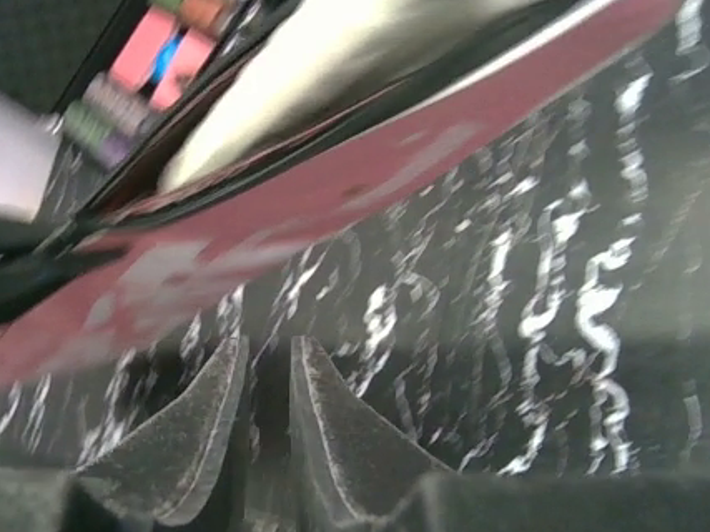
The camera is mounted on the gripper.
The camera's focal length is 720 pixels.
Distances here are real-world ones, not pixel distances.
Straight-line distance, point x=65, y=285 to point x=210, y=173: 101 millimeters.
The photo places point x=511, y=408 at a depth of 523 millimeters.
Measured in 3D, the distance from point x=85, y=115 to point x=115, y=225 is 638 millimeters.
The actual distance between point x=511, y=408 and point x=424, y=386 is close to 69 millimeters.
